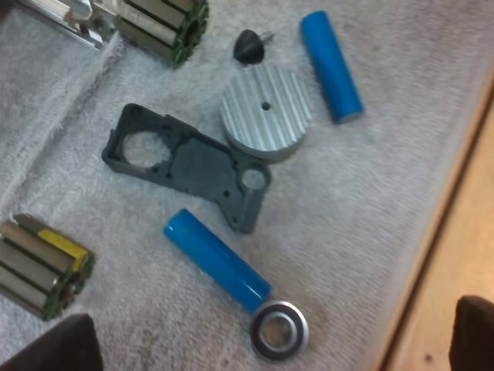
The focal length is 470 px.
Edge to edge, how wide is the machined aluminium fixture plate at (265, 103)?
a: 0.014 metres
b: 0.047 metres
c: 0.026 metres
b

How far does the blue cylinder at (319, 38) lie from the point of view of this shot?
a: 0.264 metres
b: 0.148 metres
a

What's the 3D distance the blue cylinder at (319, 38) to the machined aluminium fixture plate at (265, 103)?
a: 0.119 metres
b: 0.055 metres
b

